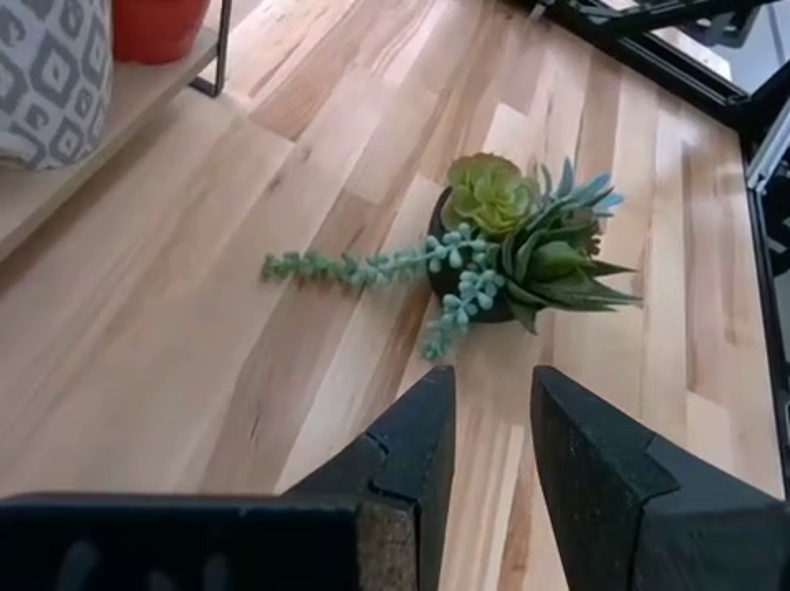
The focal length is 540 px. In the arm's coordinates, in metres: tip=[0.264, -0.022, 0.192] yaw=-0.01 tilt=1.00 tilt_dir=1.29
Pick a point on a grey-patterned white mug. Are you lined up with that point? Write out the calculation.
Grey-patterned white mug: pixel (14, 50)
Spot straight below the gripper: (314, 550)
Error right in the picture ≈ -0.154 m
Error up in the picture ≈ 0.138 m
Picture right, in the arm's axes = (cos(yaw), sin(yaw)) = (cos(-0.01), sin(-0.01)) = (1.000, -0.010)
Picture up, in the arm's axes = (-sin(yaw), cos(yaw)) = (0.010, 1.000)
Move = error right × picture right + error up × picture up = -0.154 × (1.000, -0.010) + 0.138 × (0.010, 1.000) = (-0.153, 0.140) m
Target = tip + move = (0.264, -0.022) + (-0.153, 0.140) = (0.111, 0.118) m
Distance to move = √((-0.153)² + 0.140²) = 0.207 m
Lined up (within 0.02 m)? 0.207 ≥ 0.02, so no
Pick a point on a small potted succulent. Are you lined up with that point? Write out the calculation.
Small potted succulent: pixel (504, 259)
Spot straight below the gripper: (314, 550)
Error right in the picture ≈ 0.073 m
Error up in the picture ≈ 0.147 m
Picture right, in the arm's axes = (cos(yaw), sin(yaw)) = (cos(-0.01), sin(-0.01)) = (1.000, -0.010)
Picture up, in the arm's axes = (-sin(yaw), cos(yaw)) = (0.010, 1.000)
Move = error right × picture right + error up × picture up = 0.073 × (1.000, -0.010) + 0.147 × (0.010, 1.000) = (0.074, 0.146) m
Target = tip + move = (0.264, -0.022) + (0.074, 0.146) = (0.338, 0.124) m
Distance to move = √(0.074² + 0.146²) = 0.164 m
Lined up (within 0.02 m)? 0.164 ≥ 0.02, so no
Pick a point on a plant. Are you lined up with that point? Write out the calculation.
Plant: pixel (492, 192)
Spot straight below the gripper: (314, 550)
Error right in the picture ≈ 0.067 m
Error up in the picture ≈ 0.198 m
Picture right, in the arm's axes = (cos(yaw), sin(yaw)) = (cos(-0.01), sin(-0.01)) = (1.000, -0.010)
Picture up, in the arm's axes = (-sin(yaw), cos(yaw)) = (0.010, 1.000)
Move = error right × picture right + error up × picture up = 0.067 × (1.000, -0.010) + 0.198 × (0.010, 1.000) = (0.069, 0.197) m
Target = tip + move = (0.264, -0.022) + (0.069, 0.197) = (0.333, 0.175) m
Distance to move = √(0.069² + 0.197²) = 0.209 m
Lined up (within 0.02 m)? 0.209 ≥ 0.02, so no
